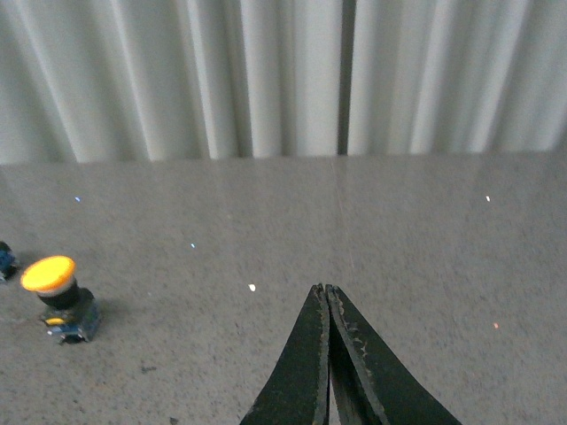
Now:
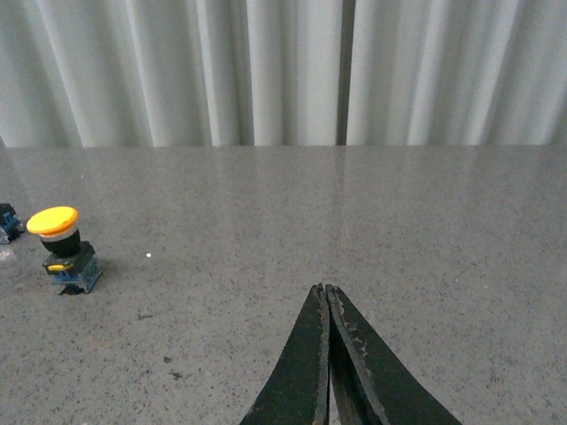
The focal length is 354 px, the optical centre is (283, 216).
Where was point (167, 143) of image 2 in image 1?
[164, 157]
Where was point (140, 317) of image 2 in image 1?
[144, 370]
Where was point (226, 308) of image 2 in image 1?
[231, 357]
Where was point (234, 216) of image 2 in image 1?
[235, 244]
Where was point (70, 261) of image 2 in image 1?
[69, 314]
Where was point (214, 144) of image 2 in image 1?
[212, 157]
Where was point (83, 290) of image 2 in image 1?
[84, 339]
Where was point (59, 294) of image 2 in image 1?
[59, 343]
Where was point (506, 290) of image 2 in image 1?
[516, 329]
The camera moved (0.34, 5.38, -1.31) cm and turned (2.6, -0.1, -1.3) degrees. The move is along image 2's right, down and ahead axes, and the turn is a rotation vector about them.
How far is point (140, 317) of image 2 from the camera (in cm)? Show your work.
Same point in image 1: (144, 370)
Lens distortion: small
Corrected for the turn = (144, 370) rotated by (-2.6, 0.1, 1.3) degrees = (138, 386)
Parallax in y = 386 - 317 = 69 px
Pixels from centre = 386 - 216 = 170 px
Depth = (focal length * move down - pixels from centre * move ahead) / parallax = (354 * 5.38 - 170 * (-1.31)) / 69 = (1904.52 - (-222.7)) / 69 = 2127.22 / 69 = 30.8 cm
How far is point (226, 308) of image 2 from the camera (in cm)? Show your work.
Same point in image 1: (231, 357)
Lens distortion: small
Corrected for the turn = (231, 357) rotated by (-2.6, 0.1, 1.3) degrees = (227, 375)
Parallax in y = 375 - 308 = 67 px
Pixels from centre = 375 - 216 = 159 px
Depth = (focal length * move down - pixels from centre * move ahead) / parallax = (354 * 5.38 - 159 * (-1.31)) / 67 = (1904.52 - (-208.29)) / 67 = 2112.81 / 67 = 31.5 cm
